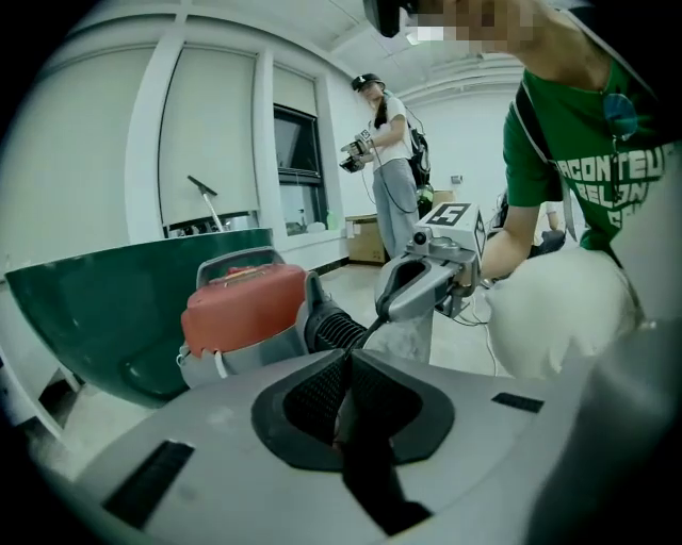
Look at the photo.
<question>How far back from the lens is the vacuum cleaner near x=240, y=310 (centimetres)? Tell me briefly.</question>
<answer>Along the camera's viewing axis, the vacuum cleaner near x=240, y=310 is 15.3 cm out.</answer>
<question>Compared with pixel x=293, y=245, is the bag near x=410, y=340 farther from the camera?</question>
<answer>no</answer>
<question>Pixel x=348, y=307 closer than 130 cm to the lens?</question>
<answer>yes</answer>
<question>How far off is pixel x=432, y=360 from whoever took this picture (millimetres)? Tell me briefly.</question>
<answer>Seen from the camera, pixel x=432, y=360 lies at a depth of 500 mm.</answer>
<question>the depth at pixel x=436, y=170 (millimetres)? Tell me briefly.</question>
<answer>The depth of pixel x=436, y=170 is 2102 mm.</answer>
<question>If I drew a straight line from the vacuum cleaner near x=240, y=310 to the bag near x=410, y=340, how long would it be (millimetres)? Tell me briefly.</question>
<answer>As the crow flies, the vacuum cleaner near x=240, y=310 to the bag near x=410, y=340 is 182 mm.</answer>
